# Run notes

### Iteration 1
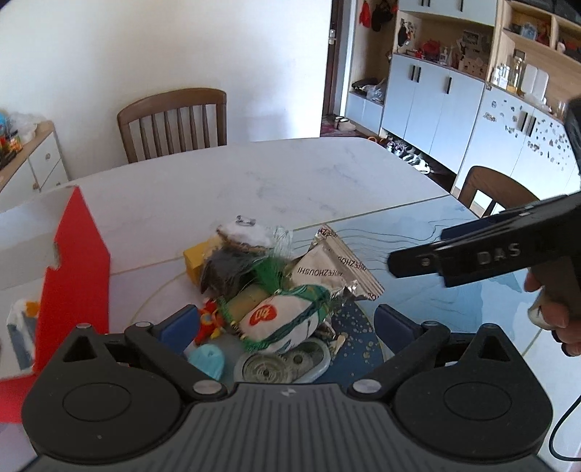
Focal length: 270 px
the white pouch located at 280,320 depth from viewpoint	18.0 cm
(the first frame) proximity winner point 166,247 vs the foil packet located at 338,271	The foil packet located at 338,271
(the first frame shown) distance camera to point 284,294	20.0 cm

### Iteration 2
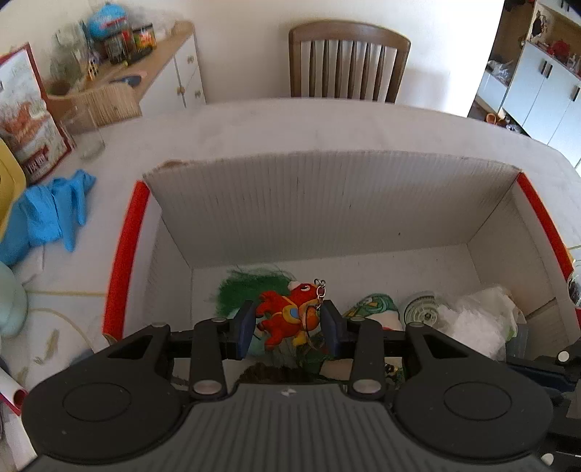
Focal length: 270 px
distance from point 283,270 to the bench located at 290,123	22.5 cm
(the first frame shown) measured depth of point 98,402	4.3 cm
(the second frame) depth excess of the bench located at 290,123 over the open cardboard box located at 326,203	17.2 cm
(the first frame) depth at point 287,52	103.4 cm
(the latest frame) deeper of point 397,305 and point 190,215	Point 397,305
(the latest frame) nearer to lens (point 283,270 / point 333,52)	Point 283,270
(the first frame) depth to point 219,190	41.4 cm
